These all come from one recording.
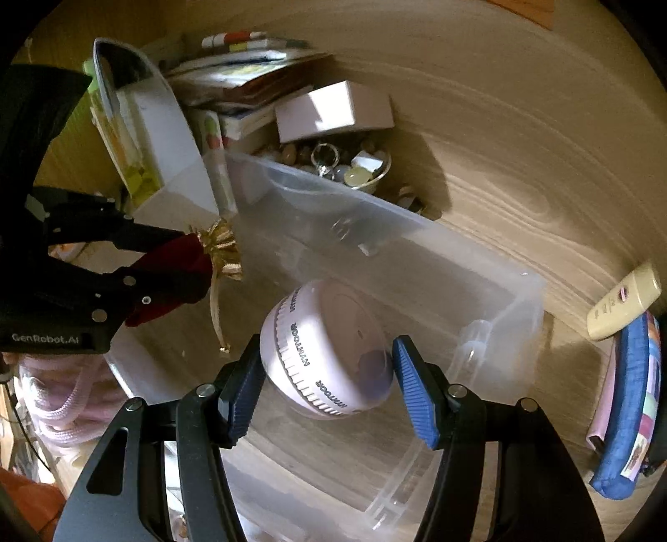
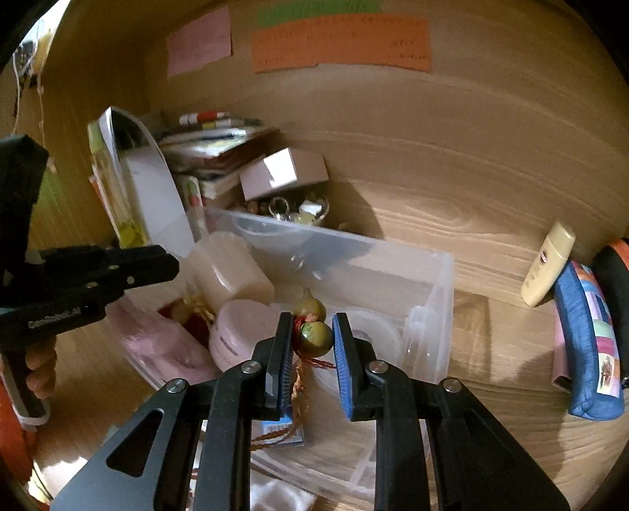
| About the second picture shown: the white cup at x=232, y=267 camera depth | 18.4 centimeters |
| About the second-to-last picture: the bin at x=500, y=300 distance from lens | 13.1 centimeters |
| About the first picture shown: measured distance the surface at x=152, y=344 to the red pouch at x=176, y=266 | 9.2 centimeters |
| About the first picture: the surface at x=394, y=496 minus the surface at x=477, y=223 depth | -10.6 centimeters |
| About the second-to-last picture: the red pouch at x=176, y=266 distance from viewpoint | 12.4 centimeters |
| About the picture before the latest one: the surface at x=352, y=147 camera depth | 18.9 centimeters |
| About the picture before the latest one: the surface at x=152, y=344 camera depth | 16.7 centimeters |
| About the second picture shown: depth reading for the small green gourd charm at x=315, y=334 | 10.6 centimeters |
